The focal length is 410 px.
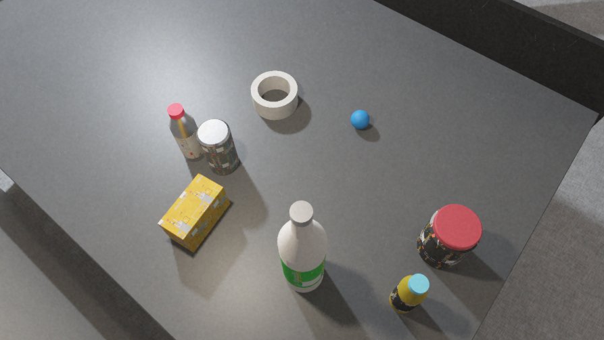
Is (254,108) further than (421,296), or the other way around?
(254,108)

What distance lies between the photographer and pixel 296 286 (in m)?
0.734

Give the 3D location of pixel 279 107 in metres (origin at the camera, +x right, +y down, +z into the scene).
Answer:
(-0.050, -0.140, 0.915)

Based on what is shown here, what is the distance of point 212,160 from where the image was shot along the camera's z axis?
0.832 meters

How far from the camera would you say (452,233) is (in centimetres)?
68.9

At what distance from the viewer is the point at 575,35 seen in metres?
0.862

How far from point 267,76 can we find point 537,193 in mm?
639

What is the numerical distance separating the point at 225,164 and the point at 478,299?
1.814 ft

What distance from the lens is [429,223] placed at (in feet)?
2.386

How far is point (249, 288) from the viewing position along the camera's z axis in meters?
0.771

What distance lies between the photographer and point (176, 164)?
902mm

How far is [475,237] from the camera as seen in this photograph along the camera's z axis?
0.685 metres

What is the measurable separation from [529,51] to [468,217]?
0.499 metres

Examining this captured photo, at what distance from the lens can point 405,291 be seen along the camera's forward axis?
0.659 meters

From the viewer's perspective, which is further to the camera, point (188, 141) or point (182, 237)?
point (188, 141)

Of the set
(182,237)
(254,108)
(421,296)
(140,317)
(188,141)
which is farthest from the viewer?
(140,317)

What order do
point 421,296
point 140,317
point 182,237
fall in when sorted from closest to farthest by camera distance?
1. point 421,296
2. point 182,237
3. point 140,317

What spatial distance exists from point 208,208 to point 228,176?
0.129 metres

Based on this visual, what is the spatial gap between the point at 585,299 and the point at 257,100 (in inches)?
48.96

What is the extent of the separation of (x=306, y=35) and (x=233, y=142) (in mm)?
421

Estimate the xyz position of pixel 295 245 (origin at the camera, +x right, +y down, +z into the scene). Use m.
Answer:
(-0.009, 0.106, 0.579)

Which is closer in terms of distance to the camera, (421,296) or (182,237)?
(421,296)

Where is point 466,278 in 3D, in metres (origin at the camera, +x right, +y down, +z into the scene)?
(0.311, 0.204, 0.776)
